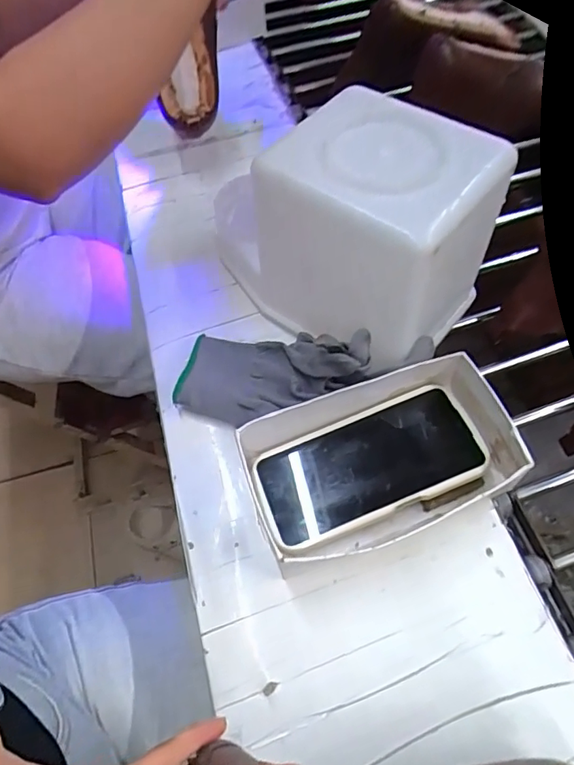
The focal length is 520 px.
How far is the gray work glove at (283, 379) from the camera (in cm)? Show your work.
Edges: (176, 383), (366, 377)
Physical span across the view ≈ 15.7 cm
Span in the image = √((366 − 176)² + (383 − 377)²) = 190 px
Depth = focal length × physical span / span in the image = 520 × 15.7 / 190 = 43.0 cm
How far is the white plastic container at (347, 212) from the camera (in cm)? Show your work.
Edges: (214, 200), (475, 299)
Physical span across the view ≈ 22.9 cm
Span in the image = √((475 − 214)² + (299 − 200)²) = 279 px
Depth = focal length × physical span / span in the image = 520 × 22.9 / 279 = 42.7 cm
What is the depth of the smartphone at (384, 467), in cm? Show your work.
Edges: (270, 515), (471, 426)
Physical span across the view ≈ 16.6 cm
Span in the image = √((471 − 270)² + (515 − 426)²) = 220 px
Depth = focal length × physical span / span in the image = 520 × 16.6 / 220 = 39.2 cm
